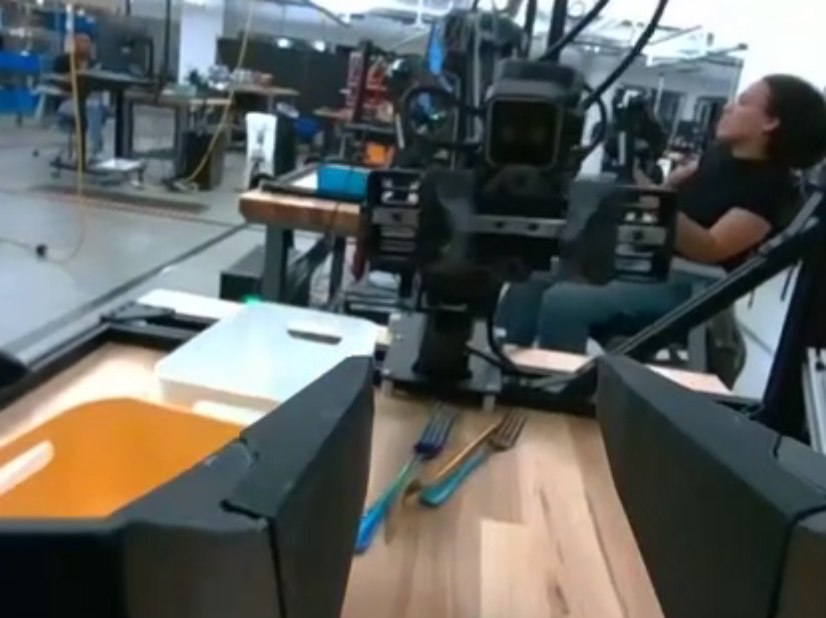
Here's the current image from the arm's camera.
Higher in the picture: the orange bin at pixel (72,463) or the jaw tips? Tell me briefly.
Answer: In the picture, the jaw tips appear higher than the orange bin at pixel (72,463).
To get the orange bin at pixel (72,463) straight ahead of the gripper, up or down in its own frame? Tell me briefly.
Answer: It's down.
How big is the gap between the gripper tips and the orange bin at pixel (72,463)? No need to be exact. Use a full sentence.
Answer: Right now, the orange bin at pixel (72,463) is 0.40 m from the gripper tips.
